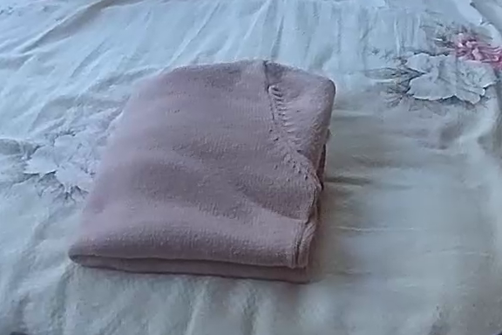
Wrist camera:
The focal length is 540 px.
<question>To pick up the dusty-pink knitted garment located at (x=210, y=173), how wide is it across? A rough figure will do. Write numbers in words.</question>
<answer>Twenty-two centimetres.</answer>
